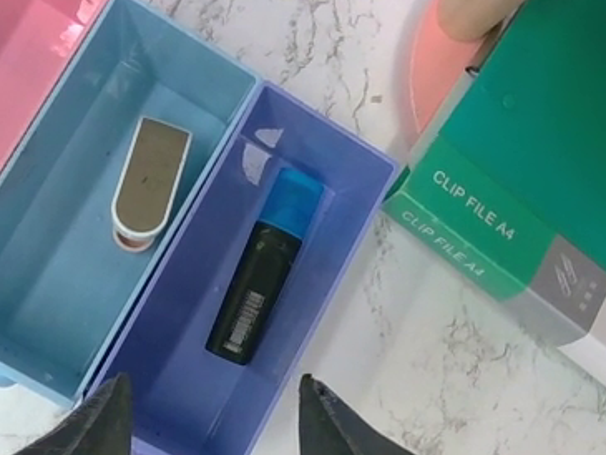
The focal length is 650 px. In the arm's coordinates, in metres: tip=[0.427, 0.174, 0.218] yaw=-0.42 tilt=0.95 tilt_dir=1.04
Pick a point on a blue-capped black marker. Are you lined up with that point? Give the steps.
Blue-capped black marker: at (263, 268)
Going straight down, the gripper lands at: (158, 373)
Error right in the image ≈ 0.052 m
Error up in the image ≈ 0.054 m
Image right, in the arm's axes = (cos(yaw), sin(yaw)) = (cos(-0.42), sin(-0.42)) = (0.913, -0.408)
Image up, in the arm's axes = (-sin(yaw), cos(yaw)) = (0.408, 0.913)
Move = error right × image right + error up × image up = 0.052 × (0.913, -0.408) + 0.054 × (0.408, 0.913) = (0.070, 0.028) m
New position = tip + move = (0.427, 0.174) + (0.070, 0.028) = (0.497, 0.202) m
Distance to move = √(0.070² + 0.028²) = 0.075 m
Lined up (within 0.02 m)? 0.075 ≥ 0.02, so no
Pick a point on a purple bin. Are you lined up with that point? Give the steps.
Purple bin: at (191, 404)
Going straight down, the gripper lands at: (158, 373)
Error right in the image ≈ 0.018 m
Error up in the image ≈ -0.016 m
Image right, in the arm's axes = (cos(yaw), sin(yaw)) = (cos(-0.42), sin(-0.42)) = (0.913, -0.408)
Image up, in the arm's axes = (-sin(yaw), cos(yaw)) = (0.408, 0.913)
Move = error right × image right + error up × image up = 0.018 × (0.913, -0.408) + (-0.016) × (0.408, 0.913) = (0.010, -0.022) m
New position = tip + move = (0.427, 0.174) + (0.010, -0.022) = (0.437, 0.152) m
Distance to move = √(0.010² + (-0.022)²) = 0.024 m
Lined up (within 0.02 m)? 0.024 ≥ 0.02, so no
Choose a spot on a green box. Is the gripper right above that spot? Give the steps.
Green box: at (558, 156)
Going straight down, the gripper lands at: (158, 373)
Error right in the image ≈ 0.204 m
Error up in the image ≈ 0.112 m
Image right, in the arm's axes = (cos(yaw), sin(yaw)) = (cos(-0.42), sin(-0.42)) = (0.913, -0.408)
Image up, in the arm's axes = (-sin(yaw), cos(yaw)) = (0.408, 0.913)
Move = error right × image right + error up × image up = 0.204 × (0.913, -0.408) + 0.112 × (0.408, 0.913) = (0.232, 0.019) m
New position = tip + move = (0.427, 0.174) + (0.232, 0.019) = (0.659, 0.193) m
Distance to move = √(0.232² + 0.019²) = 0.233 m
Lined up (within 0.02 m)? 0.233 ≥ 0.02, so no
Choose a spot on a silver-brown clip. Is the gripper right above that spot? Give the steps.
Silver-brown clip: at (150, 180)
Going straight down, the gripper lands at: (158, 373)
Error right in the image ≈ -0.007 m
Error up in the image ≈ 0.092 m
Image right, in the arm's axes = (cos(yaw), sin(yaw)) = (cos(-0.42), sin(-0.42)) = (0.913, -0.408)
Image up, in the arm's axes = (-sin(yaw), cos(yaw)) = (0.408, 0.913)
Move = error right × image right + error up × image up = -0.007 × (0.913, -0.408) + 0.092 × (0.408, 0.913) = (0.031, 0.087) m
New position = tip + move = (0.427, 0.174) + (0.031, 0.087) = (0.458, 0.261) m
Distance to move = √(0.031² + 0.087²) = 0.092 m
Lined up (within 0.02 m)? 0.092 ≥ 0.02, so no
